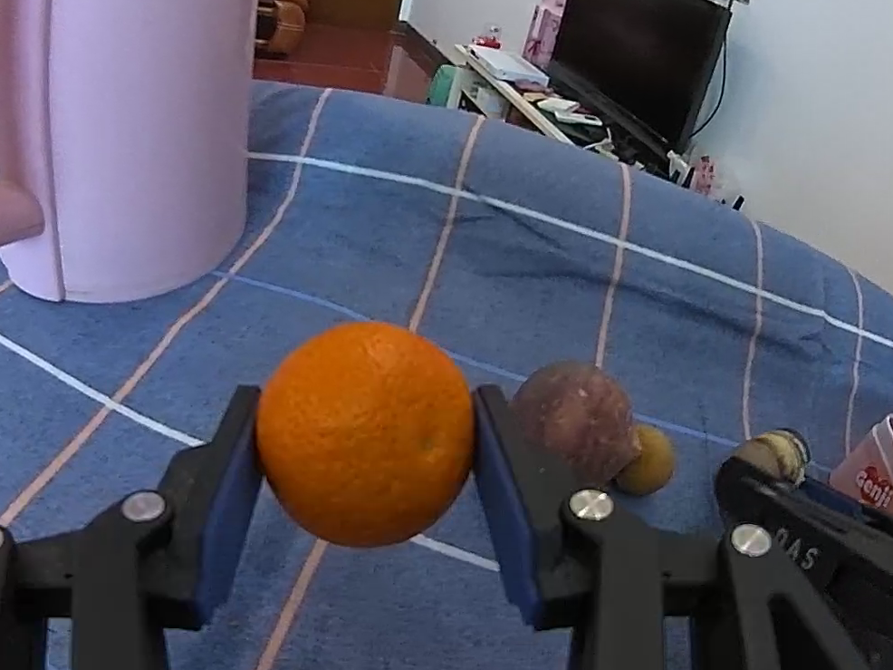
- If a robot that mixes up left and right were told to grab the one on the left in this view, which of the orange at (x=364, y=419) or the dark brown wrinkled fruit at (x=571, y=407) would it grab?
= the dark brown wrinkled fruit
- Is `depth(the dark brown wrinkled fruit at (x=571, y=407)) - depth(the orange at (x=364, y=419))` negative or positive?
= positive
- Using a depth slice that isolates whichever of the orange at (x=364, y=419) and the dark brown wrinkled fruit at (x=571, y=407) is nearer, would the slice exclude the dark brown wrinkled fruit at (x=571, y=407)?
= yes
